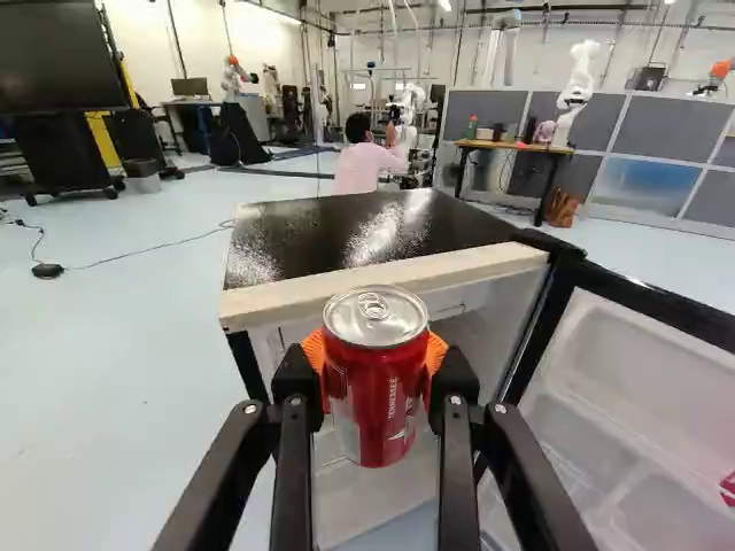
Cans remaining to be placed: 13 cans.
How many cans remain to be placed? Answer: 13 cans
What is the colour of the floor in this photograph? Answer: Pale bluish white
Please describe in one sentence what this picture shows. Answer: A gripper holds a drink can in front of a small refrigerator with its door open, in a spacious room where a person and several robot arms are visible in the background.
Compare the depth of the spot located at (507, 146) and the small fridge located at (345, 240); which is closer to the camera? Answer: small fridge
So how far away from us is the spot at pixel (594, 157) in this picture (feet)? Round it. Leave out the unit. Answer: 9
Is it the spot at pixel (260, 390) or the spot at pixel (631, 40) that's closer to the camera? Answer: spot at pixel (260, 390)
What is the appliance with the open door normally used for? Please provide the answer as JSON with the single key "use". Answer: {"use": "keeping food and drinks cold"}
